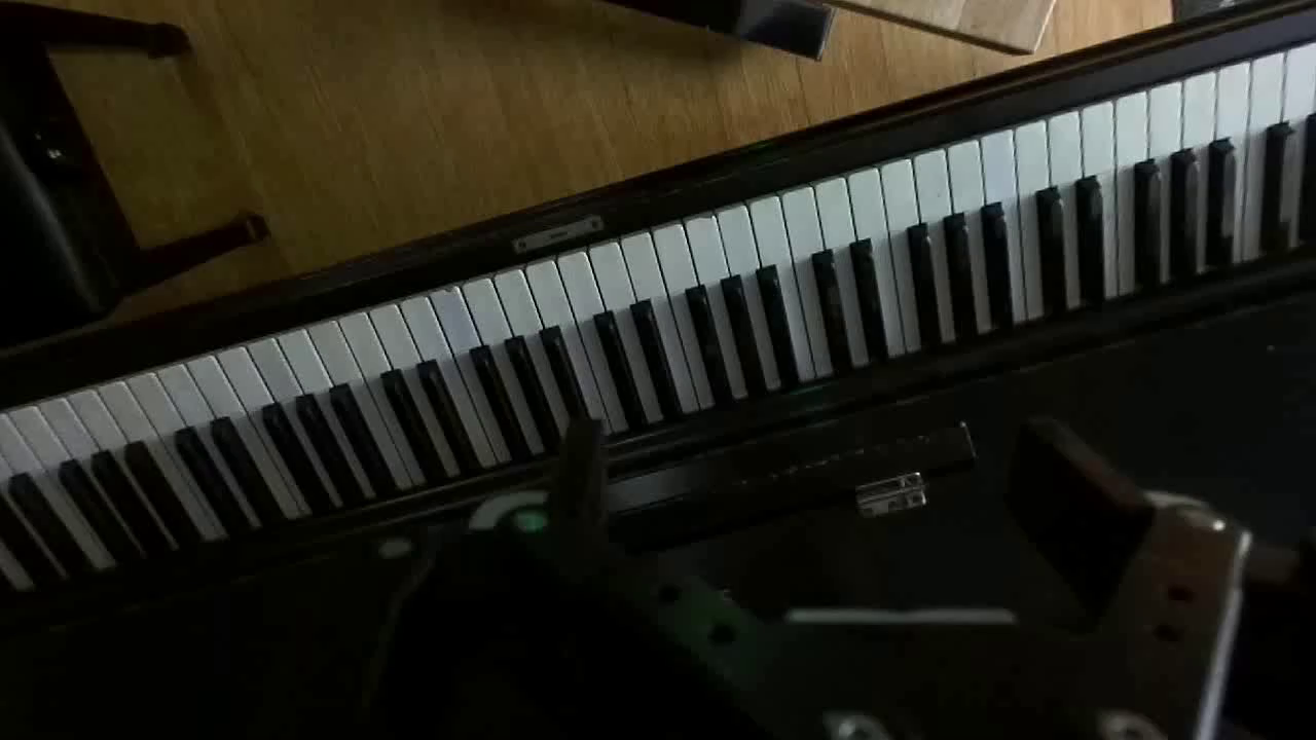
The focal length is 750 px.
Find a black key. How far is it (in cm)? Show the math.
Position in the image: (88, 502)
Edges: (63, 464), (130, 561)
Apparent size = sqrt((130 - 63)^2 + (561 - 464)^2) = 118 px
True size ≈ 9.0 cm
Distance from the camera = focal length * true size / apparent size = 750 * 9.0 / 118 = 57.2 cm
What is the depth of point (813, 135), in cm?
54.9
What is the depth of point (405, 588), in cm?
10.0
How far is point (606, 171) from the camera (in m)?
1.245
